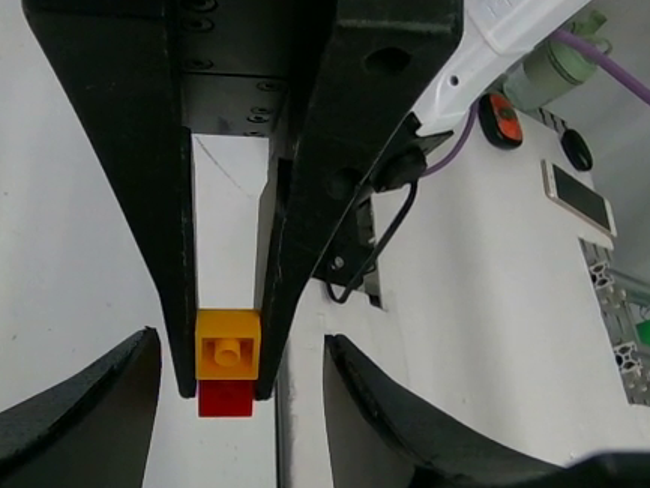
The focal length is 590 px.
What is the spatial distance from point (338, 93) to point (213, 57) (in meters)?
0.035

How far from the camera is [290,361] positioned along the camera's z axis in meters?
0.472

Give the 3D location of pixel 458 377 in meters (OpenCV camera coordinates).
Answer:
(0.134, 0.136, 0.605)

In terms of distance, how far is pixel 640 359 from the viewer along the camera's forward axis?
780mm

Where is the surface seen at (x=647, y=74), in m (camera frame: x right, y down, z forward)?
(0.504, -0.266, 0.992)

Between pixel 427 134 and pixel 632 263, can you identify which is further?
pixel 632 263

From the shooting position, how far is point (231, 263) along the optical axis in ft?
1.597

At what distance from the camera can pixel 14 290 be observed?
36.8cm

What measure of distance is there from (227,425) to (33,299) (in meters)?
0.162

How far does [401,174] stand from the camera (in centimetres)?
48.4

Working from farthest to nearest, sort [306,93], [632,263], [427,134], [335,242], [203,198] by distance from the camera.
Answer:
[632,263]
[335,242]
[203,198]
[427,134]
[306,93]

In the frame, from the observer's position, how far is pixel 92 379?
103 millimetres

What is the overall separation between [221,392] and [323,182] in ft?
0.229

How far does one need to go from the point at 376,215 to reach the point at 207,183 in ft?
0.680

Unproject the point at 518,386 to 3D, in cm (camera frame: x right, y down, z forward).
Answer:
(20.7, 15.5, 65.0)

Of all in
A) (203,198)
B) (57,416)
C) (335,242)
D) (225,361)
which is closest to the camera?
(57,416)

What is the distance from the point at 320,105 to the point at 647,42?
981 millimetres

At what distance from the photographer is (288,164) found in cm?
12.1

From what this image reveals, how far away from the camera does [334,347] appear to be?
0.133m

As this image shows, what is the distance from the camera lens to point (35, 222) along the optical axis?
398 mm

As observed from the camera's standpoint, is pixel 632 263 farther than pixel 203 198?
Yes

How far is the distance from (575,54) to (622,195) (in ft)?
1.776

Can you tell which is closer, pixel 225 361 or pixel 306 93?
pixel 306 93
